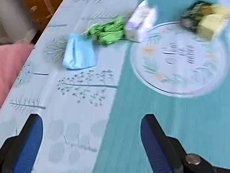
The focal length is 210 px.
How far is the light blue packet located at (79, 52) from where the picture was taken?
~45.1 centimeters
Not the length, the width: how wide is the small white carton located at (140, 24)?
~5.4 centimeters
Can I get the width of the light blue packet located at (79, 52)?
~6.6 centimeters
